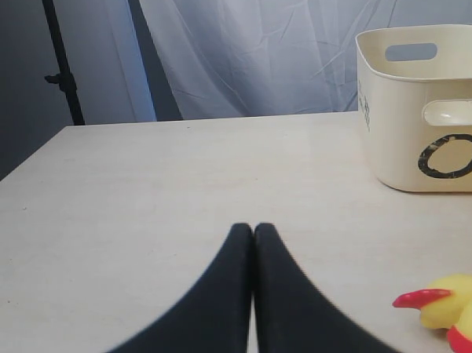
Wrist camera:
Input: To point the jaws dead-on at the rubber chicken at (461, 303), how much should they move horizontally and vertically in the end effector's frame? Reply in plain English.
Output: 141 mm to the right and 120 mm down should do it.
Input: Is the rubber chicken at (461, 303) still farther away than 200 mm along the line the tool tip is pointing?
Output: Nope.
